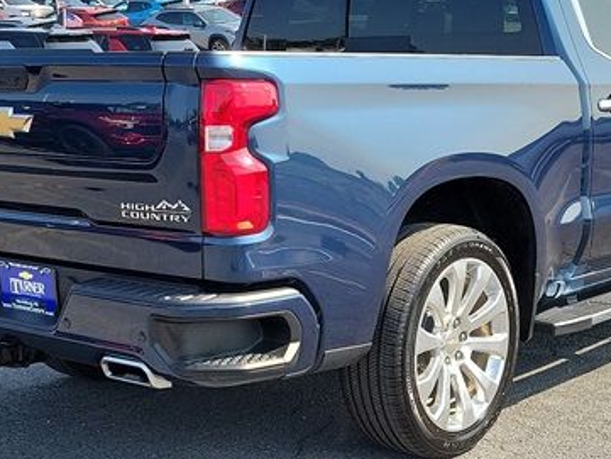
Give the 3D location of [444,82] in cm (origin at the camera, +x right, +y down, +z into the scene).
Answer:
(51, -54, 411)

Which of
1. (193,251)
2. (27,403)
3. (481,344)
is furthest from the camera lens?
(27,403)

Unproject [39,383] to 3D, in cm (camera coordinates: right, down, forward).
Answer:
(-126, 73, 545)

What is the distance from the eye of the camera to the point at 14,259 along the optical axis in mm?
4104

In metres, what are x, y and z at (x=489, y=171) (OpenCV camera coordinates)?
(0.71, -0.22, 4.28)

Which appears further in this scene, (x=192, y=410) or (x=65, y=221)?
(x=192, y=410)

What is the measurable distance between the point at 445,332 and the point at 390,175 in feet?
2.31

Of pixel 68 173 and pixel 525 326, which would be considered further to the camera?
pixel 525 326

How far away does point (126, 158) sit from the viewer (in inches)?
145

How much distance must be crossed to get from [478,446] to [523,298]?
0.66 metres

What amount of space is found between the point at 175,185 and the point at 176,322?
1.41 feet

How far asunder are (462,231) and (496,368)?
23.2 inches

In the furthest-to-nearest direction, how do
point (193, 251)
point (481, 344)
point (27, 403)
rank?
1. point (27, 403)
2. point (481, 344)
3. point (193, 251)

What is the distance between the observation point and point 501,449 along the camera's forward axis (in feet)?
14.4

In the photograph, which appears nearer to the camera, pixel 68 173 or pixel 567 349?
pixel 68 173

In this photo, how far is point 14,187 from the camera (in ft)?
13.4

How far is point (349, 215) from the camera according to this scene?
379cm

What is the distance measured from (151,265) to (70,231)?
383mm

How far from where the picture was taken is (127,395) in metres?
5.23

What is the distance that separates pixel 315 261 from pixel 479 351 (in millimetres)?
1000

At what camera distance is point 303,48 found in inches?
221

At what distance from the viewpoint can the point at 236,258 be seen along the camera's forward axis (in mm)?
3518

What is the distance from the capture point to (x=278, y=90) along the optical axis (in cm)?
356
